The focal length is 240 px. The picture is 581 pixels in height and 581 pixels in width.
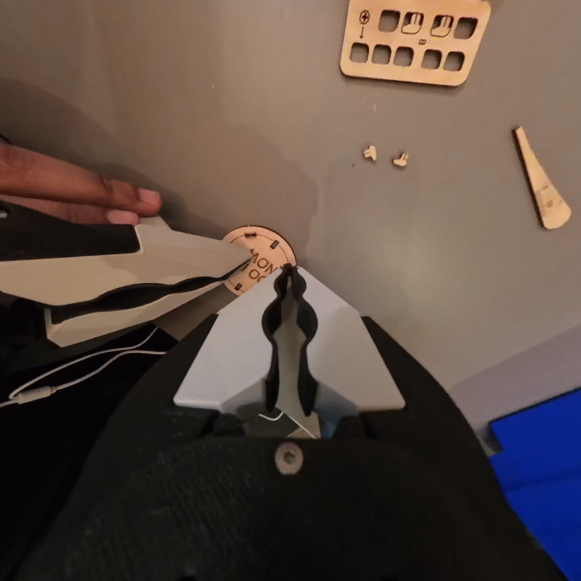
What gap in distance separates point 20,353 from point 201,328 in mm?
90

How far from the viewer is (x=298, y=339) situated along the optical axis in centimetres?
19.2

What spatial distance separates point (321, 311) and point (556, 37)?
0.144m

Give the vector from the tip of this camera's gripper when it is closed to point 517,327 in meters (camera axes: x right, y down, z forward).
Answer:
(0.157, 0.040, 0.016)

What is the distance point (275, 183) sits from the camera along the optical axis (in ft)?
0.442

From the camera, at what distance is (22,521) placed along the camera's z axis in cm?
14.1

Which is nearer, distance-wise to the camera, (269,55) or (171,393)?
(171,393)

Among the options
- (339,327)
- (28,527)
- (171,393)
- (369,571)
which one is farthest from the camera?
(28,527)

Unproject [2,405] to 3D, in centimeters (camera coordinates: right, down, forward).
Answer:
(-16.1, 6.5, 13.7)

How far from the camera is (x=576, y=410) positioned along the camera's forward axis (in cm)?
18.5

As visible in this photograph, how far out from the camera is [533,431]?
7.66 inches

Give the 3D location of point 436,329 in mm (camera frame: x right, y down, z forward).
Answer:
(105, 29, 176)

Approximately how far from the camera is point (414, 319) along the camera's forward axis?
0.567ft

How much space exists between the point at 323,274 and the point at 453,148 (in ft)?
0.304

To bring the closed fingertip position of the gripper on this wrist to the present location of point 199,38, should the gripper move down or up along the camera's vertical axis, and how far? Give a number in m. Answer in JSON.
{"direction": "up", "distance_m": 0.095}

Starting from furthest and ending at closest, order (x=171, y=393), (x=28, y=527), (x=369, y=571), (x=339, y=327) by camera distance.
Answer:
(x=28, y=527)
(x=339, y=327)
(x=171, y=393)
(x=369, y=571)

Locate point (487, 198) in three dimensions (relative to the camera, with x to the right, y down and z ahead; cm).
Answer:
(10.4, -4.9, 12.9)

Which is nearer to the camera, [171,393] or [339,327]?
[171,393]

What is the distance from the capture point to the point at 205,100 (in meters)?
0.117

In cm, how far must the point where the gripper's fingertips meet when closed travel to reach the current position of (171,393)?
10.1

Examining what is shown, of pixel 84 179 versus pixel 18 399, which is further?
pixel 18 399

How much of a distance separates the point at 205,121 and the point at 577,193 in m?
0.192

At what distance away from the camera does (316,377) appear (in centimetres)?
7.1

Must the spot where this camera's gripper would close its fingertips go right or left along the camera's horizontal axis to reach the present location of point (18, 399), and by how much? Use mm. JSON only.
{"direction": "left", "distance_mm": 165}

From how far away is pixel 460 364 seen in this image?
0.191 metres

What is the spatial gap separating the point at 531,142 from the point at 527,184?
19mm

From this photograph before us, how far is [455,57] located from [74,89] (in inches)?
6.93
